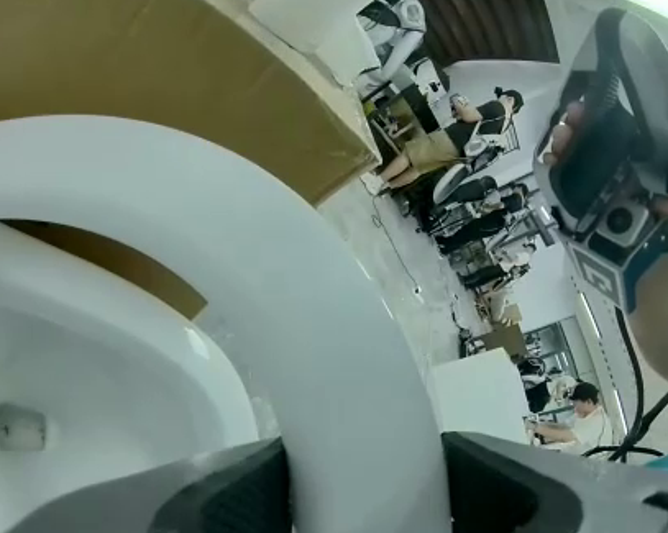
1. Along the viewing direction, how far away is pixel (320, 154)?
Approx. 21.5 cm.
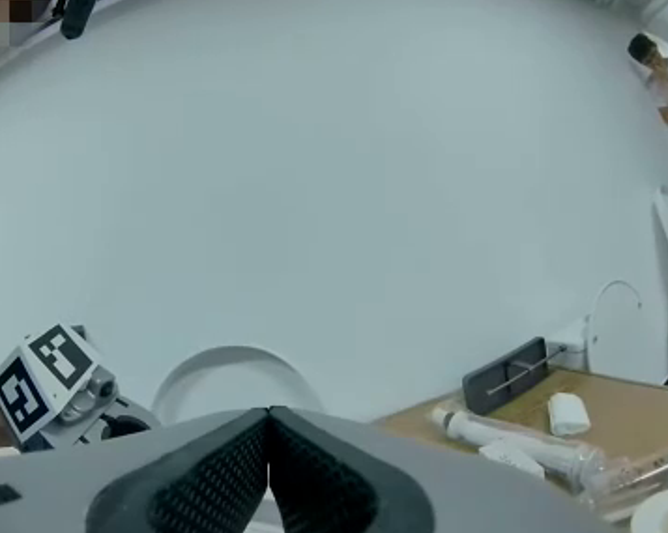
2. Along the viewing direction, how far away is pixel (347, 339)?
Approx. 75.1 cm.
